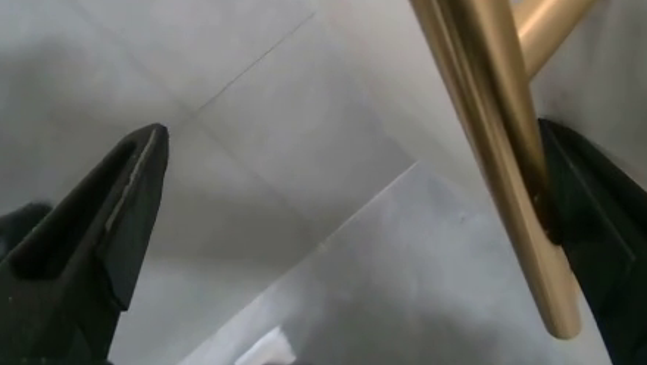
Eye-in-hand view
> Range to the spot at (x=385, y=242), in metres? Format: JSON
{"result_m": 0.849}
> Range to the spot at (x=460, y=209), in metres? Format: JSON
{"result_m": 0.795}
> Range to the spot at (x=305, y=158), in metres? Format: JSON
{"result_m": 0.783}
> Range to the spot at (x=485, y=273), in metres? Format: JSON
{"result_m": 0.732}
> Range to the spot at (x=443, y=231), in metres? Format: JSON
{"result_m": 0.795}
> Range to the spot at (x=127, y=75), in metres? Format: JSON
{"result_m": 0.594}
